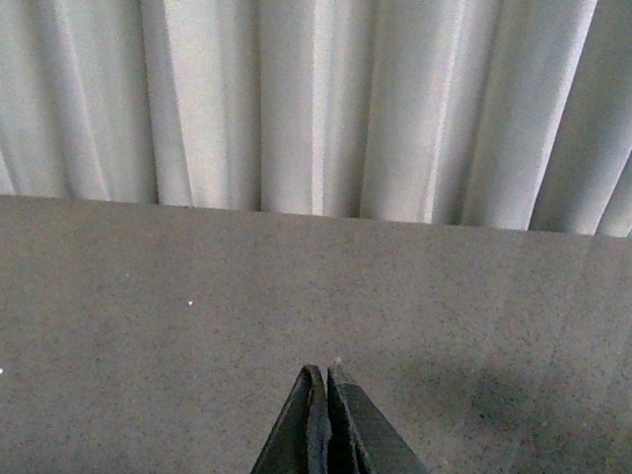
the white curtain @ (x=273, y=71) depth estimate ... 0.62 meters
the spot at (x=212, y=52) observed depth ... 0.61 meters
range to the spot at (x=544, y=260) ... 0.65 meters
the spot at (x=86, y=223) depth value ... 0.67 meters
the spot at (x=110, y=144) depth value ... 0.68 meters
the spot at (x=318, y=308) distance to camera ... 0.53 meters
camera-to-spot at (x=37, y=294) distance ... 0.53 meters
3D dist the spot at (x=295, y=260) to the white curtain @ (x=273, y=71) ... 0.21 meters
